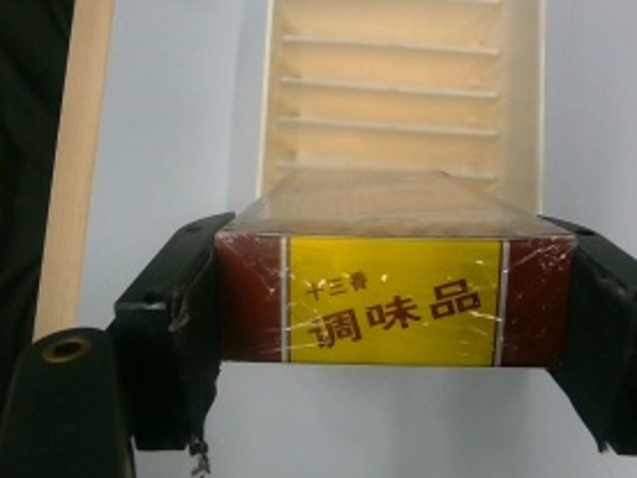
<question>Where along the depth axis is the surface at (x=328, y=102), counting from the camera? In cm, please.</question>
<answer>27.7</answer>
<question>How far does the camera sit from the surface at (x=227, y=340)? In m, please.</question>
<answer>0.080</answer>
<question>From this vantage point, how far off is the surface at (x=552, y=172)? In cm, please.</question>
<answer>33.7</answer>
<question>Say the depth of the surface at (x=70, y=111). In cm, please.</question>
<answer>34.8</answer>
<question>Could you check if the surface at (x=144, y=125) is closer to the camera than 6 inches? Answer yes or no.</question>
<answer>No</answer>
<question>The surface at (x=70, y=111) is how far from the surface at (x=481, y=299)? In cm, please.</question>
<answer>35.0</answer>
